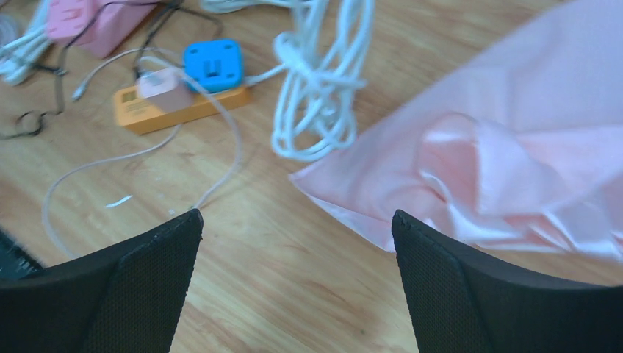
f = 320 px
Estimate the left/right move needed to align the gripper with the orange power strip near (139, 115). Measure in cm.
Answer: left: 19.6 centimeters
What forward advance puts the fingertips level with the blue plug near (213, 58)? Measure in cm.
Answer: roughly 25.1 centimeters
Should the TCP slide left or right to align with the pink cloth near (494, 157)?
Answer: right
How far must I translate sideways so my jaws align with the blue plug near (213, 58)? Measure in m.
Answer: left: 0.103 meters
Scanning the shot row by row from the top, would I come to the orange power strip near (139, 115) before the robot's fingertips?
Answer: yes
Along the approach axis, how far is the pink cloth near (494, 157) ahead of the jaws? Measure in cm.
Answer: roughly 10.5 centimeters
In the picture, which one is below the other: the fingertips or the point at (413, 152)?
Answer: the fingertips
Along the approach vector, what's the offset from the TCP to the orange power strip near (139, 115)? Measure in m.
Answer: roughly 0.212 meters
